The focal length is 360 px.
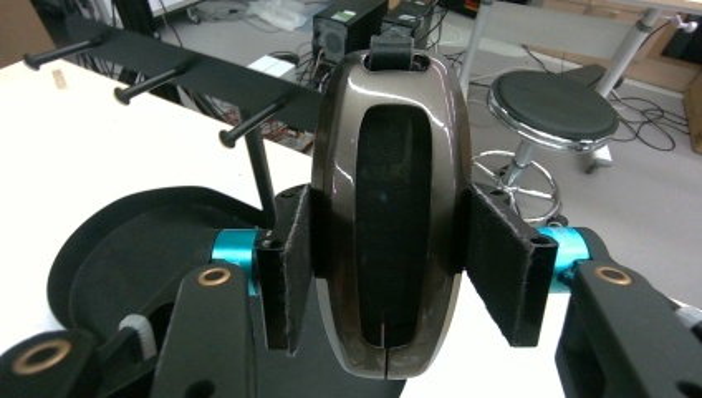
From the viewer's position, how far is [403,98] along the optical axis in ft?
0.294

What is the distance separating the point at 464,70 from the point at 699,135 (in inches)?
47.85

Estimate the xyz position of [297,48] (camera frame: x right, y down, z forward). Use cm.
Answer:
(-28.8, -80.7, 193.9)

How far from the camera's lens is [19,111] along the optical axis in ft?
1.498

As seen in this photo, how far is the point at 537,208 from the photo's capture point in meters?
1.312

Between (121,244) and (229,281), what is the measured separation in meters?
0.324

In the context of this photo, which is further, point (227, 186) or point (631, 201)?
point (631, 201)

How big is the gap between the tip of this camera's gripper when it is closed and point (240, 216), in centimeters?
26.6

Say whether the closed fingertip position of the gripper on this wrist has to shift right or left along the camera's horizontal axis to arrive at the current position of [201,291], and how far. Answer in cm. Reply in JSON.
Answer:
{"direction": "left", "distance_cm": 3.5}

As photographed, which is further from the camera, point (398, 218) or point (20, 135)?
point (20, 135)

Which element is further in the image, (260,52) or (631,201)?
(260,52)

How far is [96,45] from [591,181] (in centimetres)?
176.0

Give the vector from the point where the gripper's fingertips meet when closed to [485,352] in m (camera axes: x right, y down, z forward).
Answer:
(0.100, 0.117, 0.175)

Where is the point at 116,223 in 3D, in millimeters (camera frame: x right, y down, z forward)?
(-219, 23, 335)

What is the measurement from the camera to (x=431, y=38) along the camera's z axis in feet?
7.472

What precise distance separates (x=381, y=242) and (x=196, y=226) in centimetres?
29.9

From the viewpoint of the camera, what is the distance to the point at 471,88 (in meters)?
1.910

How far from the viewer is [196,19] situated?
6.751 feet

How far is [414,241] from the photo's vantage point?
9.3 centimetres

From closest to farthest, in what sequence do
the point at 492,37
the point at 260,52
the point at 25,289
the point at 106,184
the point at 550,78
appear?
the point at 25,289, the point at 106,184, the point at 550,78, the point at 492,37, the point at 260,52

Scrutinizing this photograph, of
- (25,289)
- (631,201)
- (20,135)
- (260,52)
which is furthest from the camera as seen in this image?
(260,52)

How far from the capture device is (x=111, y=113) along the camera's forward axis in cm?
46.2

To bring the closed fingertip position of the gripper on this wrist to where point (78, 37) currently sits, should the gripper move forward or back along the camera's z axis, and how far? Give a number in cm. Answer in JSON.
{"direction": "forward", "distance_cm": 10.6}

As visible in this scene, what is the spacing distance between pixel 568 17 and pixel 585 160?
61.3 centimetres

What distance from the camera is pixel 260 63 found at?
5.236 feet

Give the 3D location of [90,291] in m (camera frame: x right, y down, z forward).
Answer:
(-0.216, 0.077, 0.297)

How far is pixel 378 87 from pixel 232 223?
29.4 centimetres
